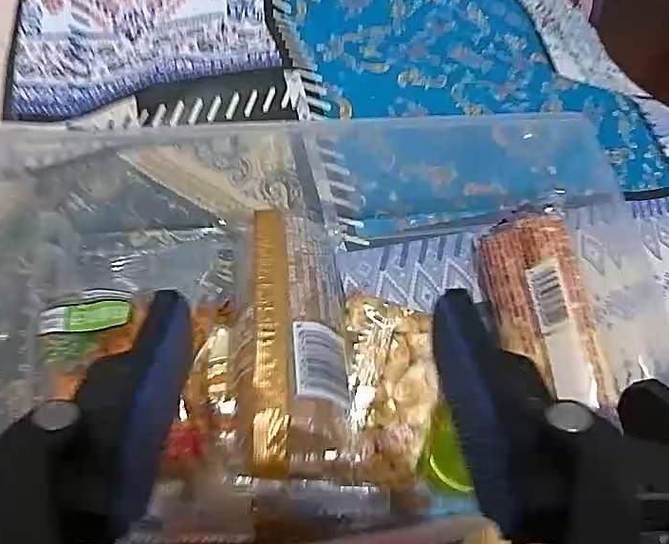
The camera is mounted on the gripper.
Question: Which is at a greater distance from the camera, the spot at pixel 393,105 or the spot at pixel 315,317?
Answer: spot at pixel 393,105

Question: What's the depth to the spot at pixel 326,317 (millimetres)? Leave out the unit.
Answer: 213

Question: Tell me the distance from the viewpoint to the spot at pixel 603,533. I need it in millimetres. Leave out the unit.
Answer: 65

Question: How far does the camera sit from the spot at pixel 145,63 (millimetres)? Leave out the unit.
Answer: 315

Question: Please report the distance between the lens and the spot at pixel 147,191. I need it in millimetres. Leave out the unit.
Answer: 282

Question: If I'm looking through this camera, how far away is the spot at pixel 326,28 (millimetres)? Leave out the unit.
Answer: 360

